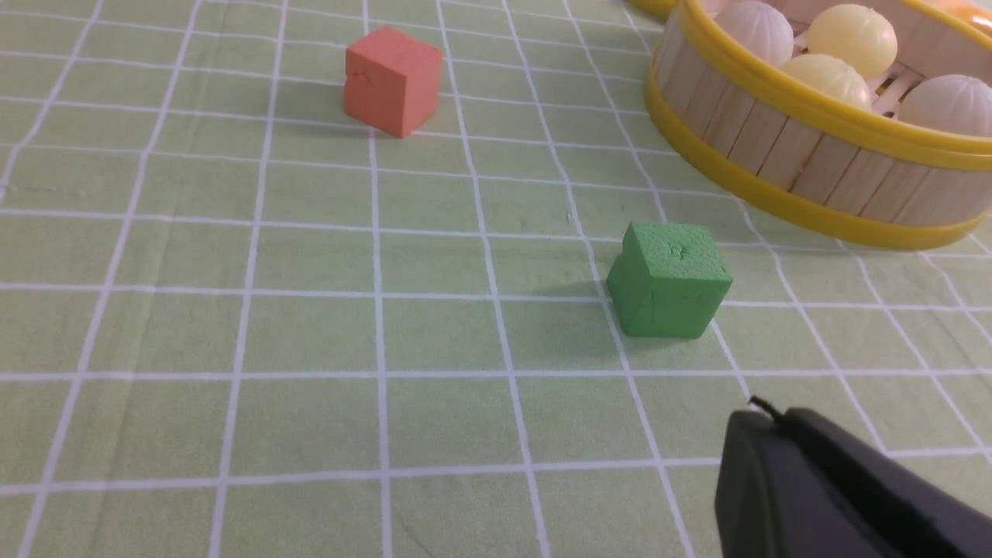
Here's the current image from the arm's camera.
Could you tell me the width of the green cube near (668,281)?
approximately 51 millimetres
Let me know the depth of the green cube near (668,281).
approximately 265 millimetres
